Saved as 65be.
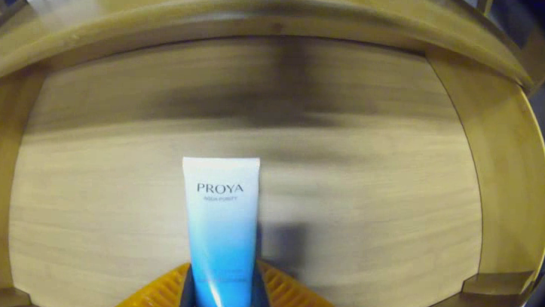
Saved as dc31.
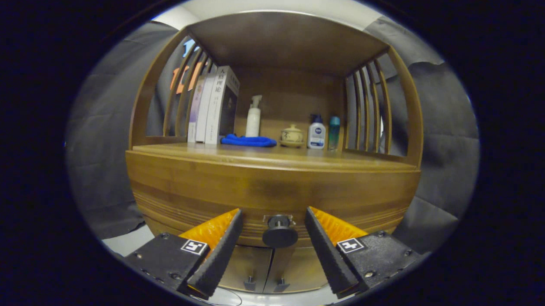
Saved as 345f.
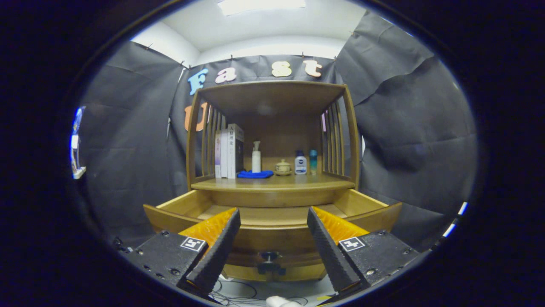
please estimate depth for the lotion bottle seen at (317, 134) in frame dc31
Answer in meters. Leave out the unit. 0.553
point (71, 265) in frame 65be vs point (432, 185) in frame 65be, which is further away point (432, 185) in frame 65be
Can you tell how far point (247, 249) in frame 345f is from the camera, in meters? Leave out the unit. 0.192
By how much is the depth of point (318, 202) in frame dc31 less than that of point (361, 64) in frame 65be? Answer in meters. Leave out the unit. 0.084
